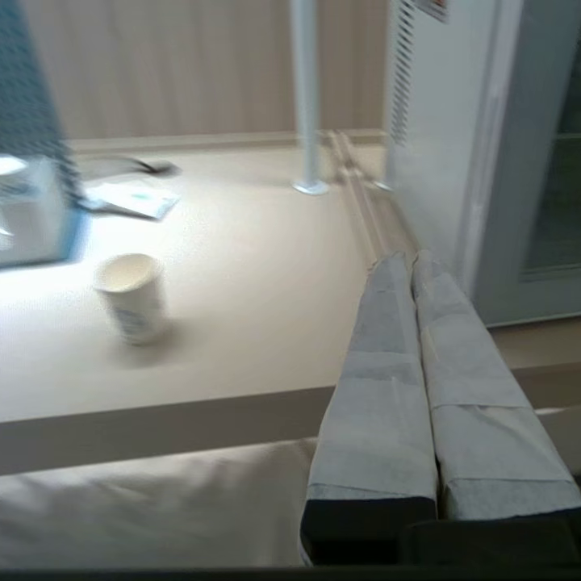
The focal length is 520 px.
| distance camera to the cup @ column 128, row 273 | 59.5 centimeters |
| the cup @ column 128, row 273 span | 10.6 centimeters |
